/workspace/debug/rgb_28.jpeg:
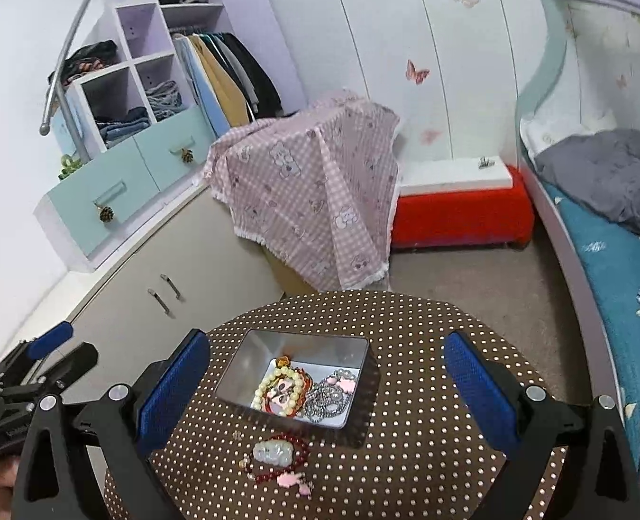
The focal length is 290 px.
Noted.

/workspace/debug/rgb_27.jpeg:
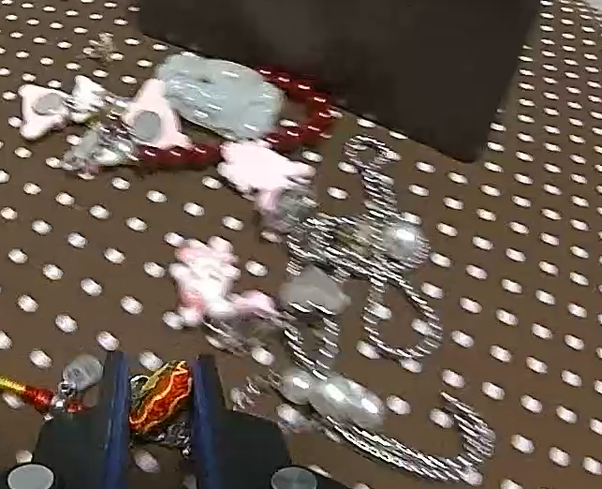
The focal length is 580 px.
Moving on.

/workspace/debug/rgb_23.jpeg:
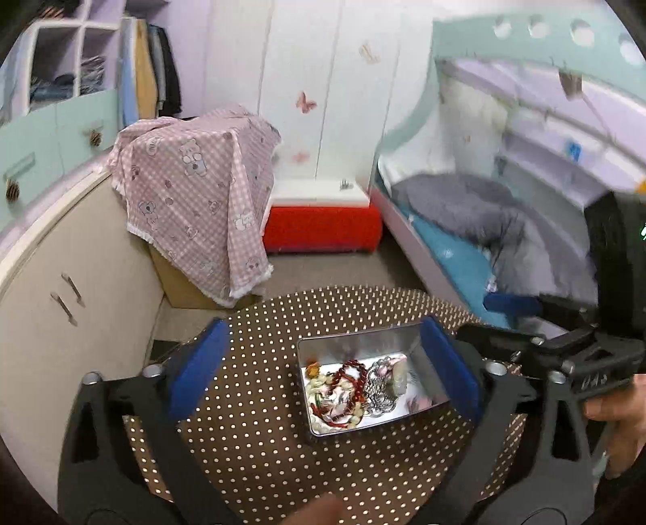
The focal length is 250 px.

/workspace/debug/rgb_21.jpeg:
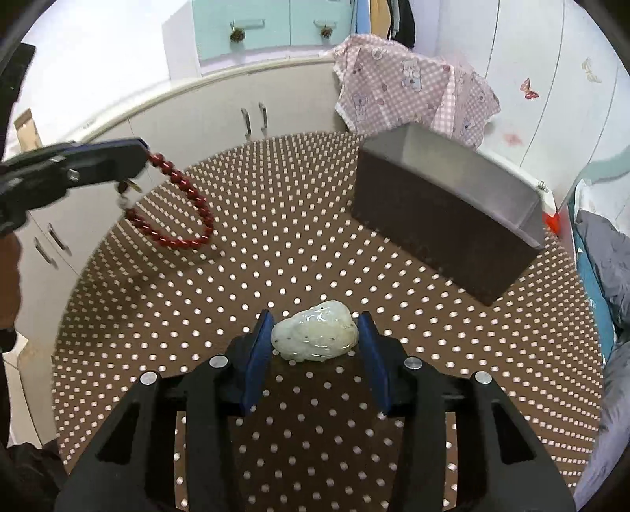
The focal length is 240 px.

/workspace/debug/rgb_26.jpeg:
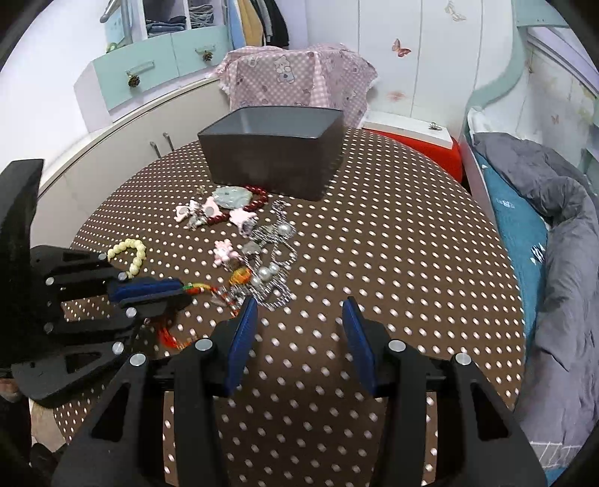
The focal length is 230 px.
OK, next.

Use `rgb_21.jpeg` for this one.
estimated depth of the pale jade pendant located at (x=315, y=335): 4.5 in
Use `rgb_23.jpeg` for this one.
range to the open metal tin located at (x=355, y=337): 9.1 in
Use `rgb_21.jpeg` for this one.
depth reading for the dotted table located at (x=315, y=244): 7.3 in
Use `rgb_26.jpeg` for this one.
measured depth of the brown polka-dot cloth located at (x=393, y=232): 7.6 in
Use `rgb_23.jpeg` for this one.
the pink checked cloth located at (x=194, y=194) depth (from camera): 29.9 in
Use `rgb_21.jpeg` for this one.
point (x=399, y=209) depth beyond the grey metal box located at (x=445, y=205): 1.2 in
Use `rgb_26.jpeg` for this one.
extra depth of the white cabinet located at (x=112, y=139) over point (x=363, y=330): 17.0 in
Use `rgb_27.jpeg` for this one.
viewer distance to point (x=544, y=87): 9.2 in
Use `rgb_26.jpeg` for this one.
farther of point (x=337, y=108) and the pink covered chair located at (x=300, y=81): Point (x=337, y=108)
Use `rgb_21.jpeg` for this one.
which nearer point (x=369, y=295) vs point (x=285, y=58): Point (x=369, y=295)
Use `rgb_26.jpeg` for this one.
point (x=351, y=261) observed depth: 7.0 in
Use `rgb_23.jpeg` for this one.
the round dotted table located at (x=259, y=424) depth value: 7.7 in
